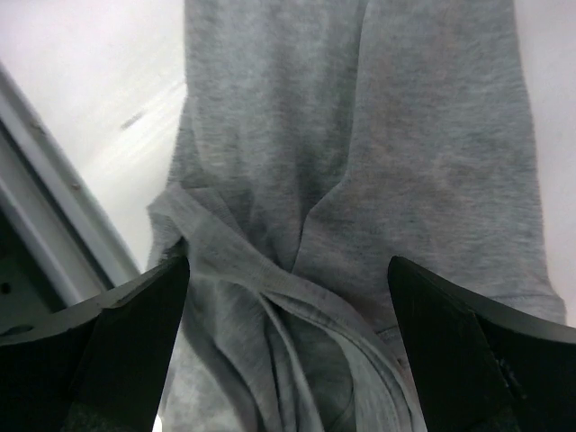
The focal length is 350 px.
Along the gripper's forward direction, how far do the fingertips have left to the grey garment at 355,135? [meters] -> ~0.037 m.
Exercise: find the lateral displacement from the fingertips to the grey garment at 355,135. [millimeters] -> 28 mm right.
